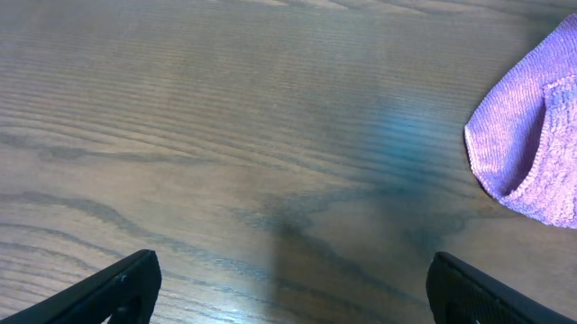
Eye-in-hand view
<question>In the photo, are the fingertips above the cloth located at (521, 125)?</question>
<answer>No.</answer>
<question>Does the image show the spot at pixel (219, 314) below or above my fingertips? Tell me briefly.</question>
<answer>The spot at pixel (219, 314) appears below the fingertips in the image.</answer>
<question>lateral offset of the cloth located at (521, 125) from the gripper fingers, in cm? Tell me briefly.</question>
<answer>From here, 16.8 centimeters right.</answer>
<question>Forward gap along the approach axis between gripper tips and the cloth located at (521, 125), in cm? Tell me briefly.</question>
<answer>Roughly 13.1 centimeters.</answer>
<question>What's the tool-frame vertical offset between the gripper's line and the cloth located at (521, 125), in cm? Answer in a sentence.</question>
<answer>It's 0.4 centimeters up.</answer>
